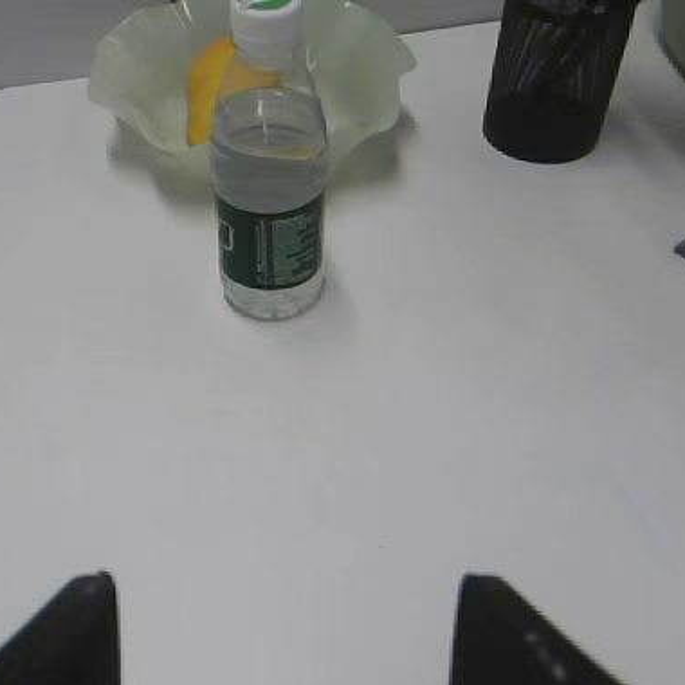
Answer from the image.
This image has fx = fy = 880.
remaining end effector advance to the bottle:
0.337 m
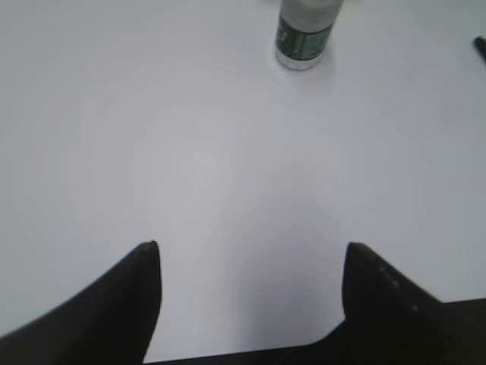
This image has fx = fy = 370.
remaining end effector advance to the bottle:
0.287 m
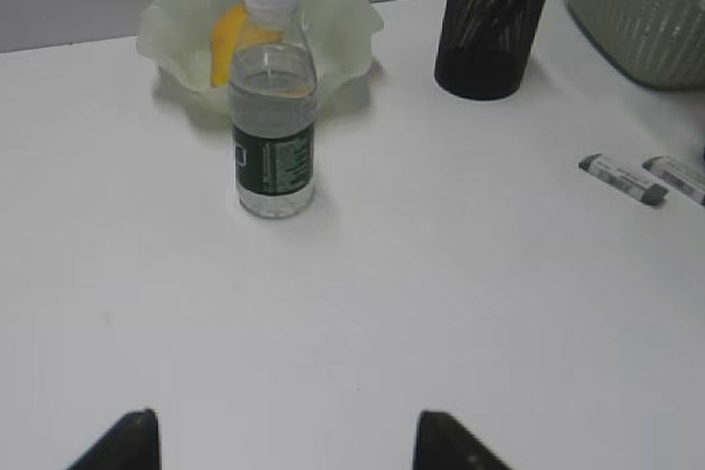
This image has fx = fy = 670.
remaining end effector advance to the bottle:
0.337 m
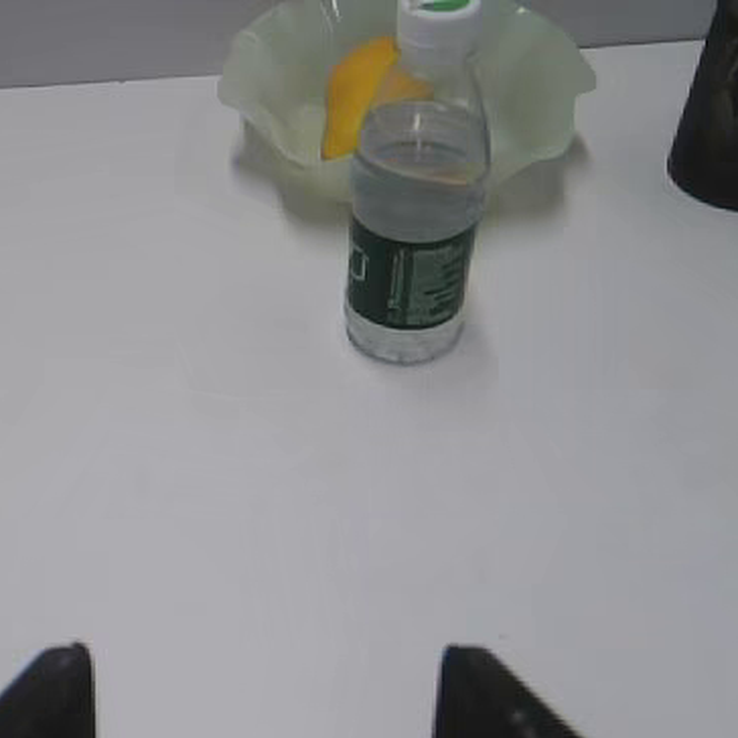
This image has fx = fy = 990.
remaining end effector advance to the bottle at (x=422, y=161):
0.331 m
